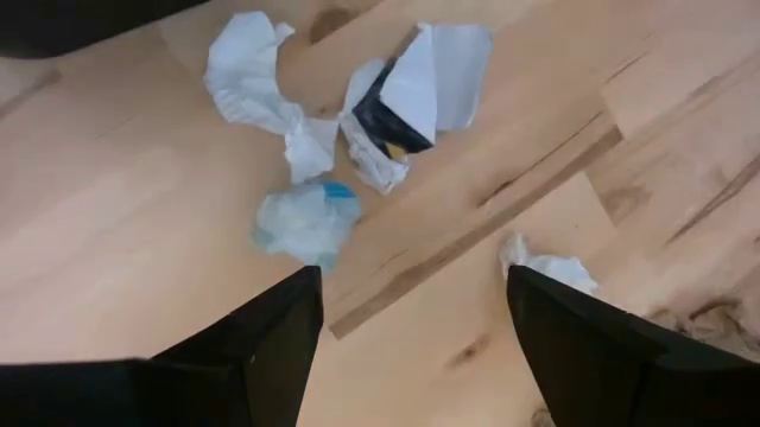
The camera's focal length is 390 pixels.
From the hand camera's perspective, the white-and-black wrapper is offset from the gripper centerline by 1.8 inches up.
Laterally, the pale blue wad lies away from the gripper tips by 1.7 inches left.
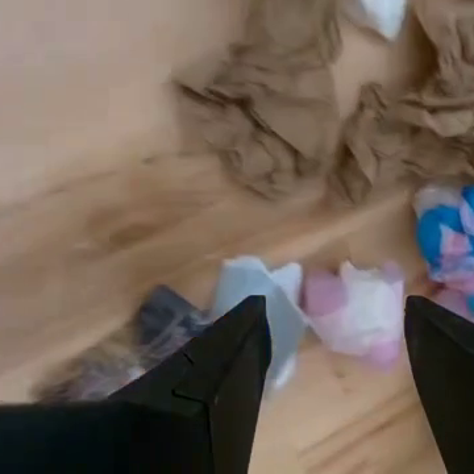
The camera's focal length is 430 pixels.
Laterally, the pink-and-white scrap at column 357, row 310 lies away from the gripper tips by 0.7 inches right.
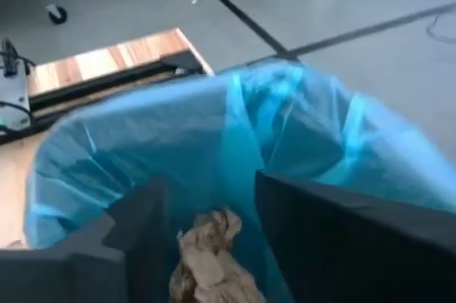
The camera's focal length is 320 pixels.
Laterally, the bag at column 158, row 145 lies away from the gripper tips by 1.0 inches left.
